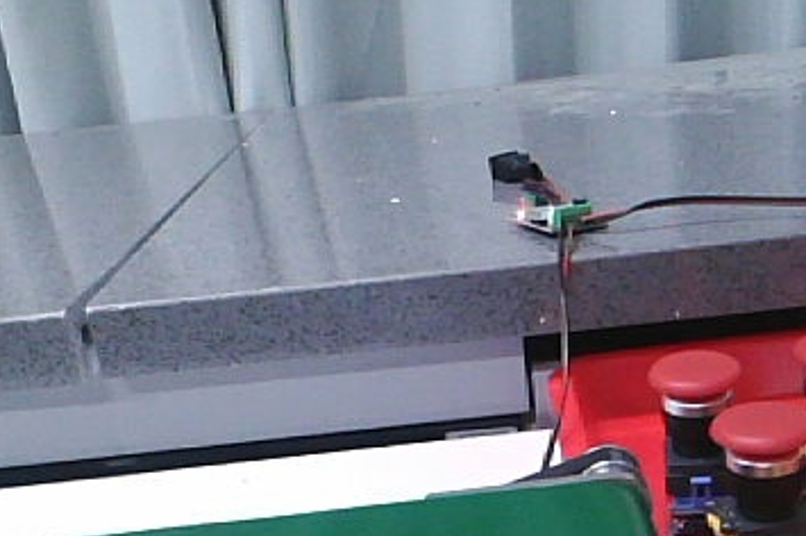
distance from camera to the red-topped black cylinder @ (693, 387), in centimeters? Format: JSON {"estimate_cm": 44.8}
